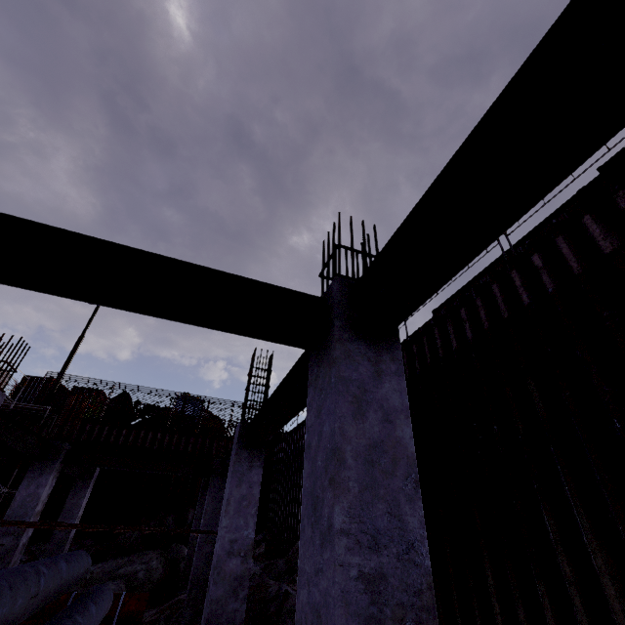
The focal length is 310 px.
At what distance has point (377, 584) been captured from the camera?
5.46 ft

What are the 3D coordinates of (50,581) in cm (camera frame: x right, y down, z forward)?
(-391, 402, 466)

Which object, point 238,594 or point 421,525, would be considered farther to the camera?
point 238,594

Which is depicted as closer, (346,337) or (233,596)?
(346,337)

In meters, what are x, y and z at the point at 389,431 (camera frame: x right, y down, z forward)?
(0.53, 0.82, 2.17)

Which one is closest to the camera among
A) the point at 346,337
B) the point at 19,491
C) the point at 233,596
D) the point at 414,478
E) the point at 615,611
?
the point at 414,478

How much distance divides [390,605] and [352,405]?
1.05 m

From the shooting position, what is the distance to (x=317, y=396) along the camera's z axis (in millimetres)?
2490

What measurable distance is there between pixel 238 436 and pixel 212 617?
2745 mm

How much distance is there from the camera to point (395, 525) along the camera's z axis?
1.86 m

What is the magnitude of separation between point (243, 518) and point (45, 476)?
277 inches

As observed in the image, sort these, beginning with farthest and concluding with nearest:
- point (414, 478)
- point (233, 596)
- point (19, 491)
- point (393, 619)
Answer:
point (19, 491), point (233, 596), point (414, 478), point (393, 619)

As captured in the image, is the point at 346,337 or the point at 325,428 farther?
the point at 346,337

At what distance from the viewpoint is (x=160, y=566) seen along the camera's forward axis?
13.6m

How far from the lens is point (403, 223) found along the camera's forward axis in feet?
6.85

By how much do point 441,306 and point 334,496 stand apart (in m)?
11.9

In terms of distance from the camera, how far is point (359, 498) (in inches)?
73.4

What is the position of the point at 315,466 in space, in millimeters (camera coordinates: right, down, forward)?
(24, 1080, 2193)

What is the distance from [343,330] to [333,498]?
1.17 m

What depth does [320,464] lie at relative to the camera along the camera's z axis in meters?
2.12

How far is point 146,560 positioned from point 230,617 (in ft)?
41.1

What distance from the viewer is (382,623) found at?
1583 mm

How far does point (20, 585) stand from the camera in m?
3.82
